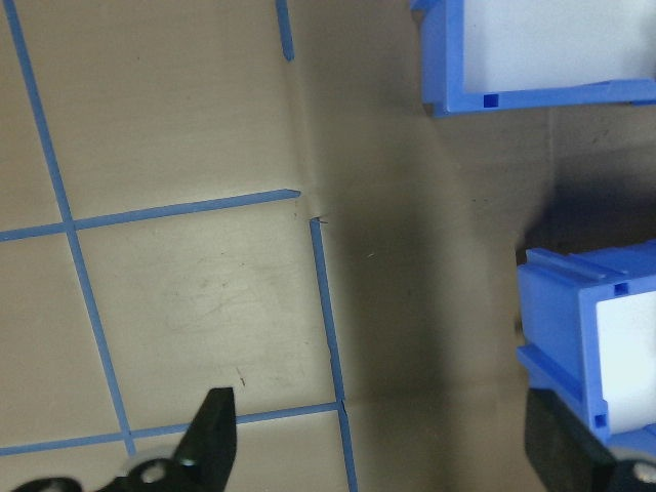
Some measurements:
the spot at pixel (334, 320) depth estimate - 49.1 centimeters
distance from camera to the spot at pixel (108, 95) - 43.8 centimeters
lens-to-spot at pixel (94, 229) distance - 46.5 centimeters
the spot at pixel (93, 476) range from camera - 52.6 centimeters
